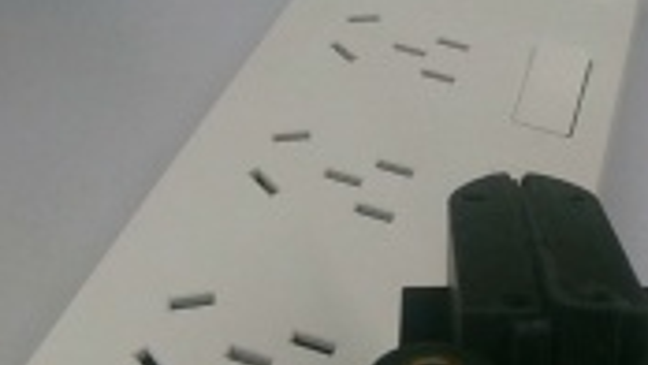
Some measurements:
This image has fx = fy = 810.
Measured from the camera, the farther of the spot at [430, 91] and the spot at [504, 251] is the spot at [430, 91].
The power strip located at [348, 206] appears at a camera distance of 16 centimetres.
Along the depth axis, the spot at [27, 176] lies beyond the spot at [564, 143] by 3 centimetres.
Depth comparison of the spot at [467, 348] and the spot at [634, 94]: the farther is the spot at [634, 94].
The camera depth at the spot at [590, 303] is 8 centimetres.
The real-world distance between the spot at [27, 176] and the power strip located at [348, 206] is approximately 8 centimetres.
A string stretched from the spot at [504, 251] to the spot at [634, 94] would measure 15 centimetres.
